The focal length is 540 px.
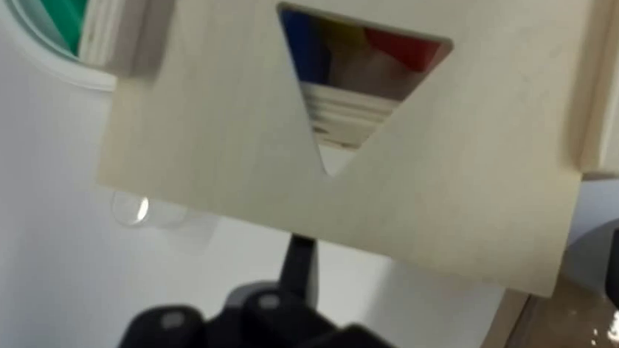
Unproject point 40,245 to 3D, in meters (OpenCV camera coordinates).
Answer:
(-0.140, 0.038, 0.297)

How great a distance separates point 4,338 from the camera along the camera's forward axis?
0.299 m

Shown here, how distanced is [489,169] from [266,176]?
5.9 cm

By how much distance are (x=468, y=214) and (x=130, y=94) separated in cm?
9.7

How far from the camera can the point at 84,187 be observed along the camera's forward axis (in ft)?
0.967

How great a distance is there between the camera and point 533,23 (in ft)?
0.450

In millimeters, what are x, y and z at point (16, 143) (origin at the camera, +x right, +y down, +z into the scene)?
(-153, -16, 302)

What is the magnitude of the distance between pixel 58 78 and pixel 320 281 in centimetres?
17.4

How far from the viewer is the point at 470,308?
25.8 centimetres

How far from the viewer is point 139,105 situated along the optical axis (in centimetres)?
15.3

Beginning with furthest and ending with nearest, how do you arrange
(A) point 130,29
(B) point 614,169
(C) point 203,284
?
(C) point 203,284
(A) point 130,29
(B) point 614,169

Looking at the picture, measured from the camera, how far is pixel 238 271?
27.9 centimetres

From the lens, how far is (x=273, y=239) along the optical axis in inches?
10.88

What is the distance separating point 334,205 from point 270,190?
0.018 meters

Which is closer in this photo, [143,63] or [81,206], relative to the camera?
[143,63]

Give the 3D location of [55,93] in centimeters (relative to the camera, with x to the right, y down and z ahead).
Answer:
(-13.2, -4.2, 29.9)

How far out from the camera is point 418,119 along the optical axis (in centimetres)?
14.1

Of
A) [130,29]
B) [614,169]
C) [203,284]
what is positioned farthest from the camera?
[203,284]

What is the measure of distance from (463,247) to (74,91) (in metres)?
0.236

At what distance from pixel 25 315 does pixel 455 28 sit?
268 millimetres

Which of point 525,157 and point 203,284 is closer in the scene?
point 525,157

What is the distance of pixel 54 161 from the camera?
29.8 cm

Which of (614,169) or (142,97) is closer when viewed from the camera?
(614,169)
